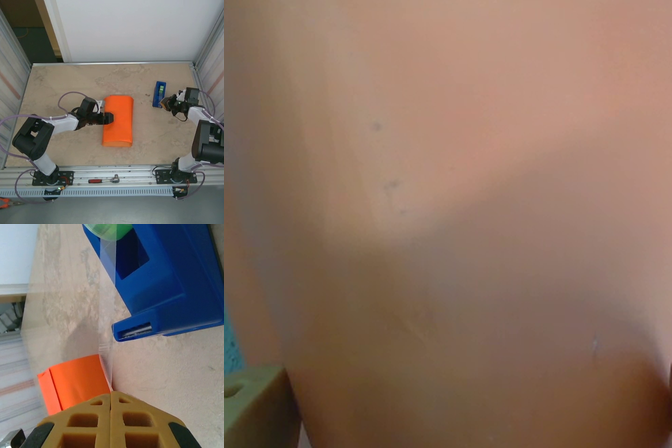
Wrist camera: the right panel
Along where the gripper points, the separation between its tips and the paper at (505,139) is 12mm.
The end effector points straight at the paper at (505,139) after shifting 5mm to the right and 41mm up.
